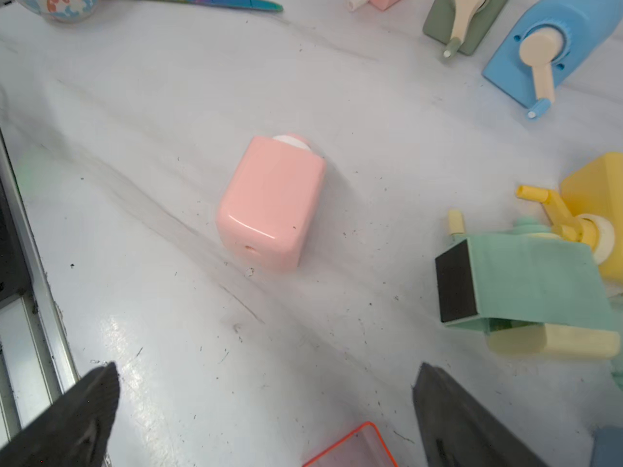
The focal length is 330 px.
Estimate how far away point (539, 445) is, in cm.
20.4
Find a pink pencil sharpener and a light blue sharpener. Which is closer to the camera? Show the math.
Pink pencil sharpener: pixel (269, 199), depth: about 19.9 cm
Light blue sharpener: pixel (559, 30), depth: about 25.1 cm
Depths: 19.9 < 25.1
Closer: pink pencil sharpener
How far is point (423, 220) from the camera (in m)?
0.265
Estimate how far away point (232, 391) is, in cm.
21.9
